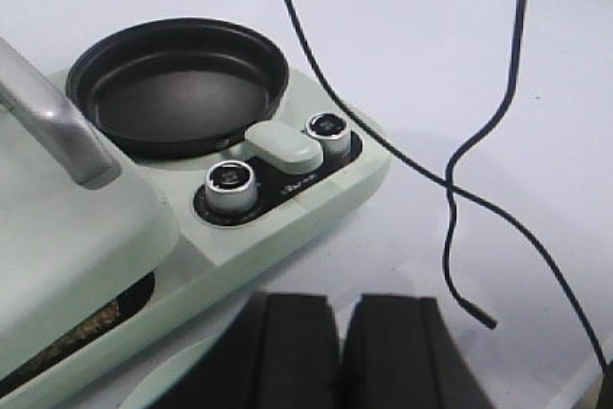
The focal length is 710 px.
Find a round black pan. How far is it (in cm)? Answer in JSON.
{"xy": [174, 89], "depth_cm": 57.6}
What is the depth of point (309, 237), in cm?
48.5
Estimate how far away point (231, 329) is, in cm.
10.2
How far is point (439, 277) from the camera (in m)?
0.503
